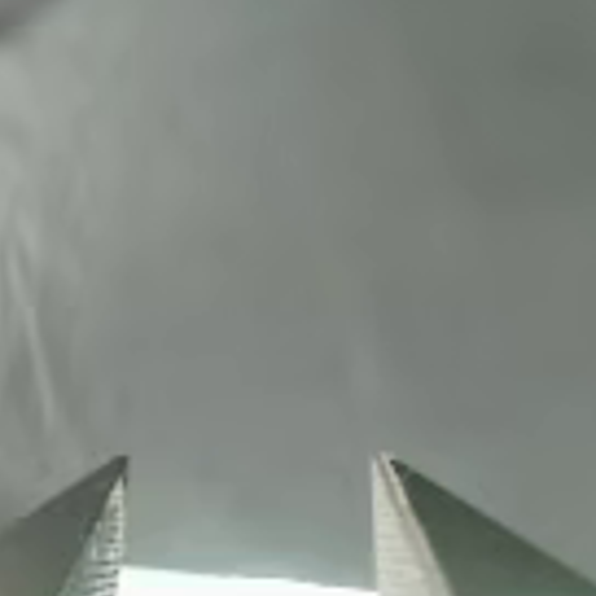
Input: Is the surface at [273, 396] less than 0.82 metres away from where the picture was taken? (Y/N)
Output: Y
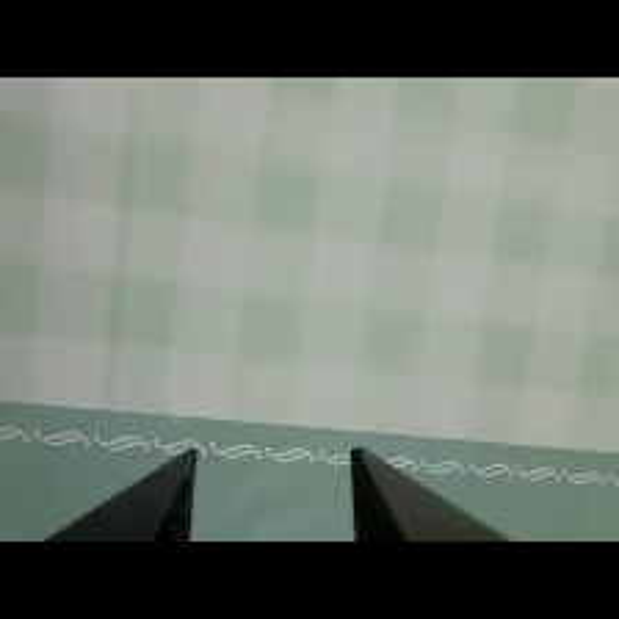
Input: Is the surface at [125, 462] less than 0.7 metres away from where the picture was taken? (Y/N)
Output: Y
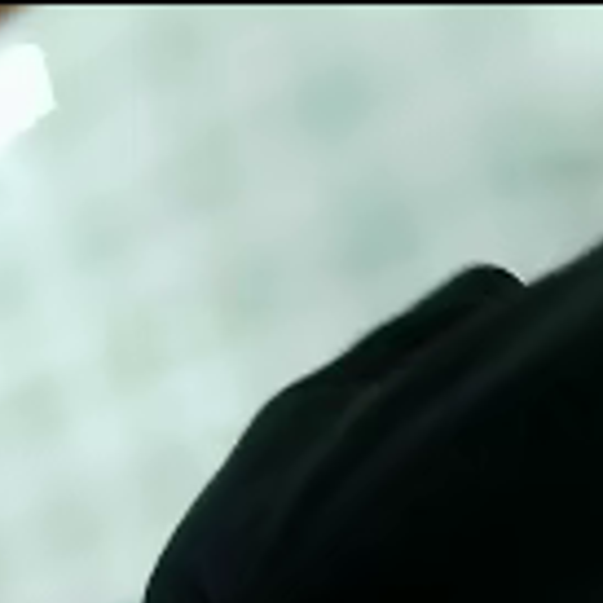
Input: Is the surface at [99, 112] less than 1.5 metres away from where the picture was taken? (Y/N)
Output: Y
